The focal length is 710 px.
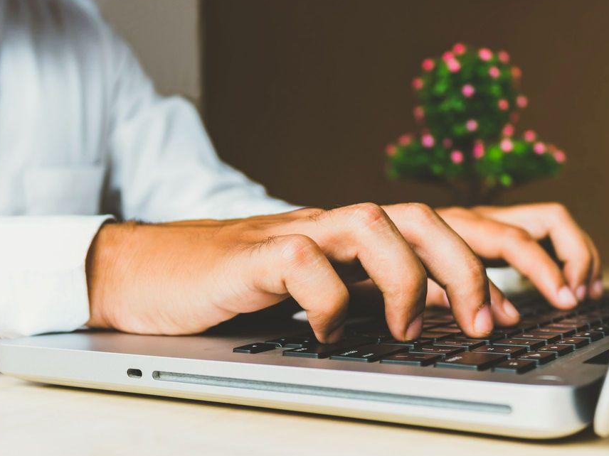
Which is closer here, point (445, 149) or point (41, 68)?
point (41, 68)

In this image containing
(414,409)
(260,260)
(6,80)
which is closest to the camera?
(414,409)

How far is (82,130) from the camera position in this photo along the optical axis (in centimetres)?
100

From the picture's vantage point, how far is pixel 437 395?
11.8 inches

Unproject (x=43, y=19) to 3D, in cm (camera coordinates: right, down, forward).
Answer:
(-37, -30, 101)

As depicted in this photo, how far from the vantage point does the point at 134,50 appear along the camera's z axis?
1.52m

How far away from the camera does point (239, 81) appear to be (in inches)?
103

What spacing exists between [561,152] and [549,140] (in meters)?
0.06

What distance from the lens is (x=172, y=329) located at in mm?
471

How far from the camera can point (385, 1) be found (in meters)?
2.41

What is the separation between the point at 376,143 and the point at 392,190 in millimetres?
177

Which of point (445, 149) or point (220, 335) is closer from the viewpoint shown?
point (220, 335)

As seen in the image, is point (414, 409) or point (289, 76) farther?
point (289, 76)

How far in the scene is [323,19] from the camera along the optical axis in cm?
250

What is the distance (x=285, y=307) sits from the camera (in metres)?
0.53

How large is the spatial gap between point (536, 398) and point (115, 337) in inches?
11.4

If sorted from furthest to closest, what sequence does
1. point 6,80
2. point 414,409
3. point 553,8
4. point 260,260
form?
point 553,8 → point 6,80 → point 260,260 → point 414,409

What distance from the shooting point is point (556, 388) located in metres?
0.28

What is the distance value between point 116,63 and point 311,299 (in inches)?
31.6

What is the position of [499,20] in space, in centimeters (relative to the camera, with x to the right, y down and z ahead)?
(62, -66, 226)

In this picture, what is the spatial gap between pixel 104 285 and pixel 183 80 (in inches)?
47.8

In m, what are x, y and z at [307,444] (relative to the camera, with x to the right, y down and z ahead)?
(0.00, 0.09, 0.30)

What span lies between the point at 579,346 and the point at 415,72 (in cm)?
212
